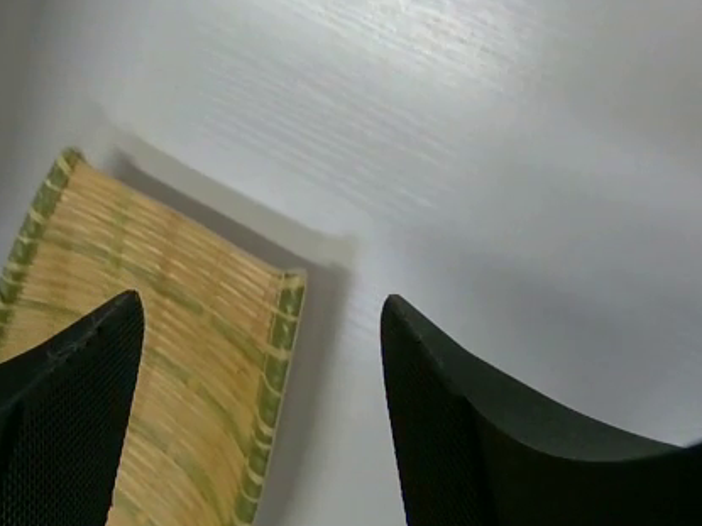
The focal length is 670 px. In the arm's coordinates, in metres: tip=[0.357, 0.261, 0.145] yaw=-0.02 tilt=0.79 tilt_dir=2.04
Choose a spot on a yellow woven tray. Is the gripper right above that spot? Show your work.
Yellow woven tray: at (95, 239)
Going straight down, the gripper lands at: (411, 216)
Error right in the image ≈ -0.139 m
Error up in the image ≈ -0.018 m
Image right, in the arm's axes = (cos(yaw), sin(yaw)) = (cos(-0.02), sin(-0.02)) = (1.000, -0.020)
Image up, in the arm's axes = (-sin(yaw), cos(yaw)) = (0.020, 1.000)
Move = error right · image right + error up · image up = -0.139 · (1.000, -0.020) + (-0.018) · (0.020, 1.000) = (-0.139, -0.015) m
New position = tip + move = (0.357, 0.261) + (-0.139, -0.015) = (0.218, 0.246) m
Length of the move = √((-0.139)² + (-0.015)²) = 0.140 m
Lined up (within 0.02 m)? 0.140 ≥ 0.02, so no
